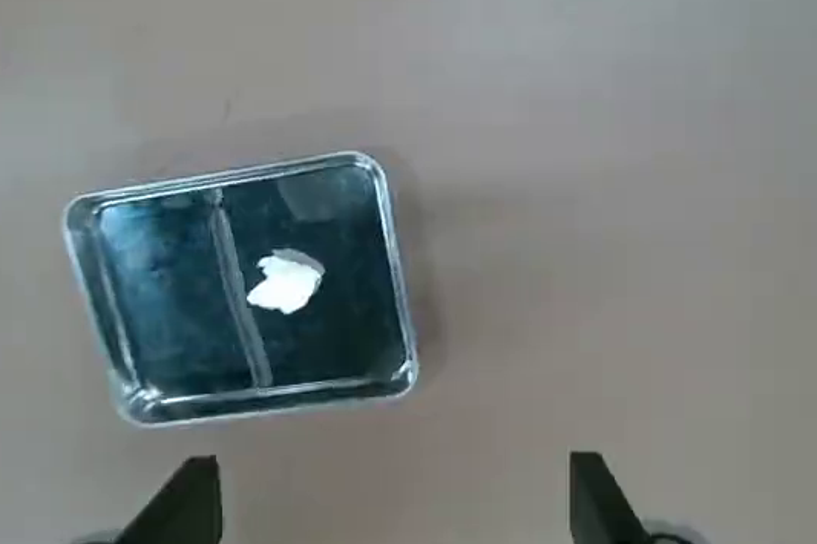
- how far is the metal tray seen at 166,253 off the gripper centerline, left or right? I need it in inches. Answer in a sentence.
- Laterally, the metal tray seen at 166,253 lies away from the gripper tips by 8.3 in left.
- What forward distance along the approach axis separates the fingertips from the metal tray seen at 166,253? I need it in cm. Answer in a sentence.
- Along where the gripper points, the separation between its tips and the metal tray seen at 166,253 is 33.4 cm.
